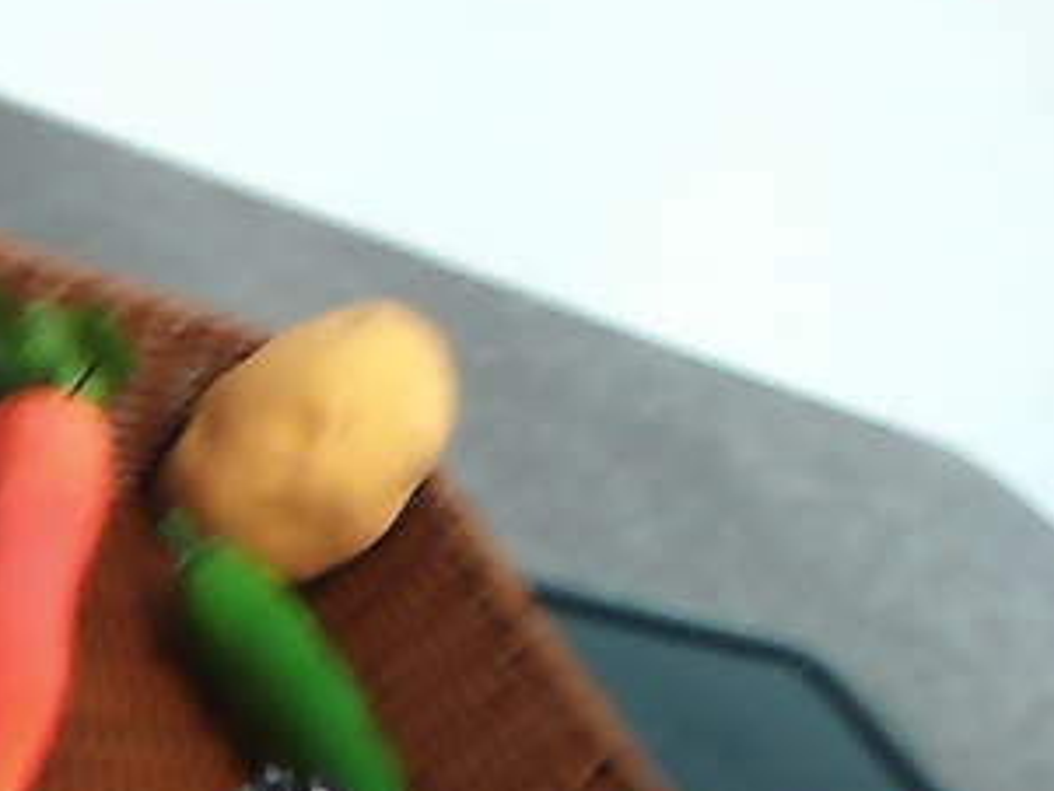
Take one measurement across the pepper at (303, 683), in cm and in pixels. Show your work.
True size ≈ 3.1 cm
Endpoints: (237, 728), (342, 658)
Apparent size = √((342 - 237)² + (728 - 658)²) = 126 px
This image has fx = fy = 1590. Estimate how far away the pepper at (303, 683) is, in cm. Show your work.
Distance = focal length × true size / apparent size = 1590 × 3.1 / 126 = 39.1 cm
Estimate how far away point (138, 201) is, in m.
0.747
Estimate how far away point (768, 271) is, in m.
1.016
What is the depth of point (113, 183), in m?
0.753
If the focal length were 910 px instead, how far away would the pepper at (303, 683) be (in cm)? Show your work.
Distance = focal length × true size / apparent size = 910 × 3.1 / 126 = 22.4 cm
